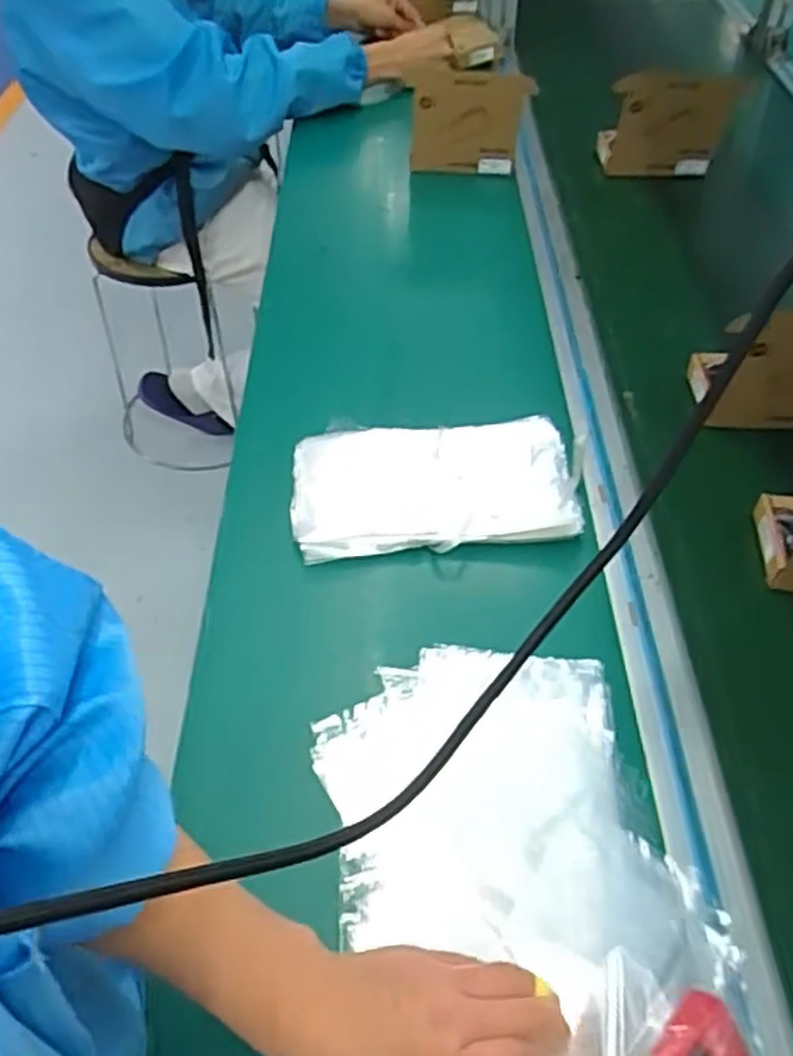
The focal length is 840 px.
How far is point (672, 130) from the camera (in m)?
1.05
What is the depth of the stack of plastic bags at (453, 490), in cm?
67.2
